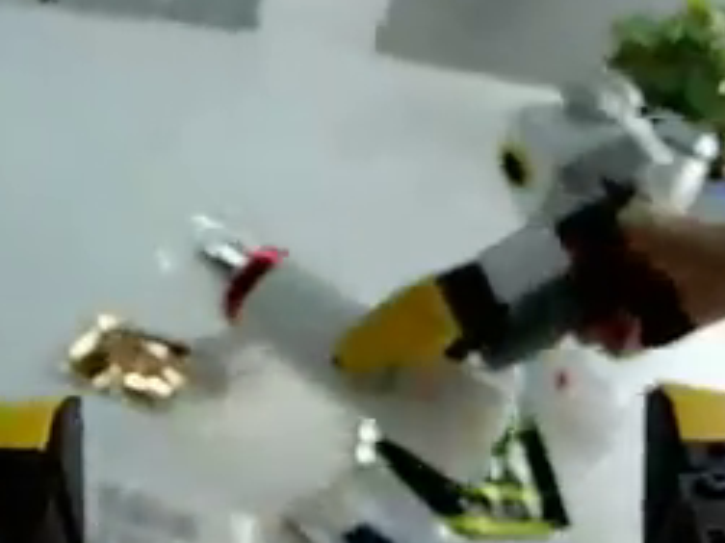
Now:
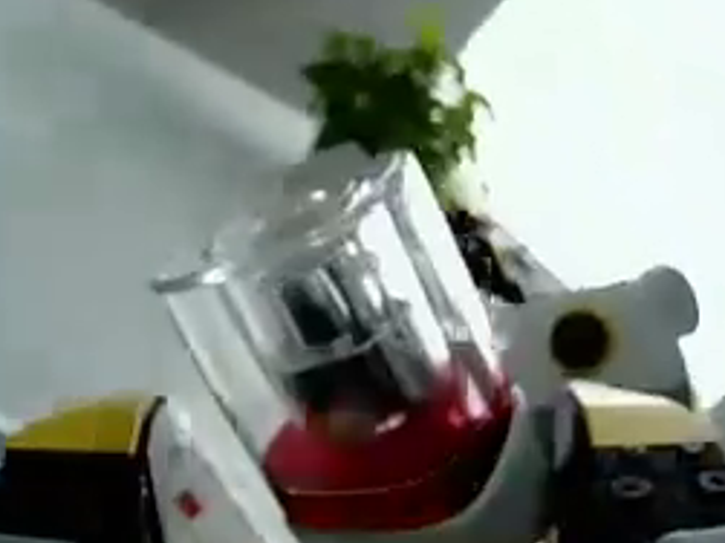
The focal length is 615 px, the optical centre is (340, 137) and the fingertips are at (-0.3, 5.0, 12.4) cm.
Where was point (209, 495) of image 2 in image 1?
[570, 370]
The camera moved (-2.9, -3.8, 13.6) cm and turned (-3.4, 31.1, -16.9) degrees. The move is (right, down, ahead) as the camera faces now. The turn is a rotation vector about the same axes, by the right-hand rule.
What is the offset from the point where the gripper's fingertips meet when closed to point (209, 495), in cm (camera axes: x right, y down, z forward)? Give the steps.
Same point in image 1: (570, 370)
Lens distortion: too large to triangulate
Depth by eye: about 26.6 cm
Right of the camera: about -6.6 cm
Down from the camera: about 18.0 cm
From the fingertips = (right, down, depth) - fingertips = (-6.6, 18.0, 26.6) - (-0.3, 5.0, 12.4) = (-6.3, 13.0, 14.2) cm
Would closing now pinch that exact spot? no
